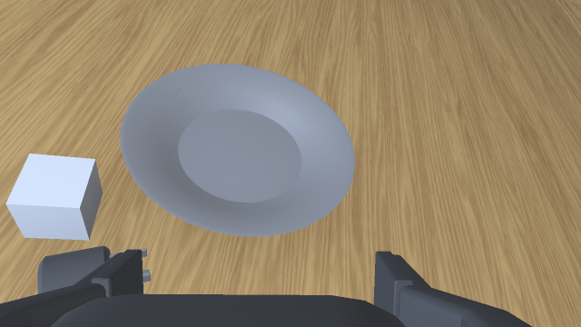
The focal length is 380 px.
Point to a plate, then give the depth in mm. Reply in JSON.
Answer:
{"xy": [237, 150], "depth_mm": 261}

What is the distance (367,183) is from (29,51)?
26.4 cm

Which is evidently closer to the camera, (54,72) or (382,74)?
(54,72)

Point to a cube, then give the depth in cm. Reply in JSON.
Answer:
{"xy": [56, 197], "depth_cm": 18.0}

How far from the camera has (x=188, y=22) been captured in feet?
1.162

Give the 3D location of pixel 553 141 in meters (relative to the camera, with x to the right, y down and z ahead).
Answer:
(0.253, -0.021, 0.370)

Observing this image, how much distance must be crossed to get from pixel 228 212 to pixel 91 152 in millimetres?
96

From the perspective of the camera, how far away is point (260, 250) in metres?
0.222

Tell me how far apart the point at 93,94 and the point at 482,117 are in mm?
336

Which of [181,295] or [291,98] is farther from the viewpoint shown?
[291,98]

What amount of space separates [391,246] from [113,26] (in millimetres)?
283

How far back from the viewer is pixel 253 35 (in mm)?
365

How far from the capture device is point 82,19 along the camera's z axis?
0.320 meters

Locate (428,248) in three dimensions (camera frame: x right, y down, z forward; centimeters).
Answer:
(9.0, 5.5, 25.1)

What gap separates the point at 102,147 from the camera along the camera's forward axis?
242 millimetres

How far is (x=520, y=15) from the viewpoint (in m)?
0.571

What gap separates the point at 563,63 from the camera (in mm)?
496

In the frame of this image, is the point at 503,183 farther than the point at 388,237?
Yes

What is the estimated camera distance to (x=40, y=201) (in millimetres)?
177
